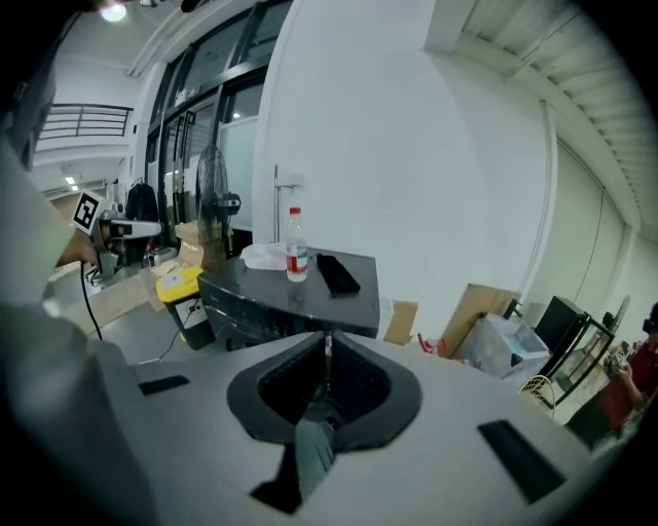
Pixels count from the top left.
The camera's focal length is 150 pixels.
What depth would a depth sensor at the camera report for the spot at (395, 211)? 903 mm
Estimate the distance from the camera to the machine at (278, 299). 391 mm
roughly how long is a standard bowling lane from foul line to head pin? It's about 18.3 metres, or 60 feet.
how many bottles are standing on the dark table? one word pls One
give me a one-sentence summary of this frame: A fisheye view from a gripper shows a dark table with a red-capped bottle, a white crumpled item and a black item on it, in a white-walled room with a fan, boxes and a person at the right edge.
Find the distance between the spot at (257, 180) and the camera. 1037 mm
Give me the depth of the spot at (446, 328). 1047 mm
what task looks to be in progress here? The gripper seems to be approaching a small dark table, perhaps to pick up something on it.
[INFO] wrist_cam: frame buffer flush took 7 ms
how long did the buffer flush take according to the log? 7 ms
